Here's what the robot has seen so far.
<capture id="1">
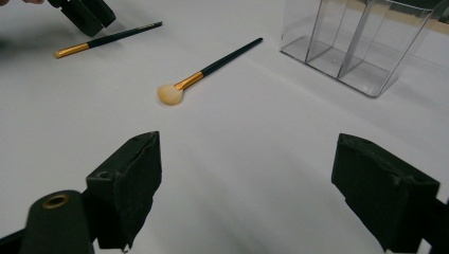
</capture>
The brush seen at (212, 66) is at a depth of 264 mm.
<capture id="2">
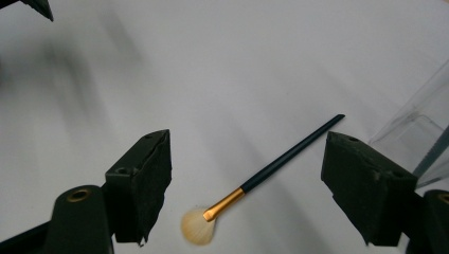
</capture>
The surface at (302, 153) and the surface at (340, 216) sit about 54 mm from each other.
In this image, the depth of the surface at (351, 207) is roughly 79 mm.
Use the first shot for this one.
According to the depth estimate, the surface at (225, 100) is 234 mm from the camera.
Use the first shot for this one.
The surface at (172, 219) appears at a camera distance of 157 mm.
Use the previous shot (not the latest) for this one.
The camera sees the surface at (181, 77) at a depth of 262 mm.
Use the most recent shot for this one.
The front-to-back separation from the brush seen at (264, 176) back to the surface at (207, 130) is 33 mm.
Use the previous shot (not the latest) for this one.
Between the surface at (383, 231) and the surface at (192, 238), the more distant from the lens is the surface at (192, 238).
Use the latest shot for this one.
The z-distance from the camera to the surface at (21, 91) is 289 mm.
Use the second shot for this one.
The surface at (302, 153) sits 191 mm from the camera.
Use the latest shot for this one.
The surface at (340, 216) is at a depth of 165 mm.
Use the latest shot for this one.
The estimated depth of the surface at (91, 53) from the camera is 301 mm.
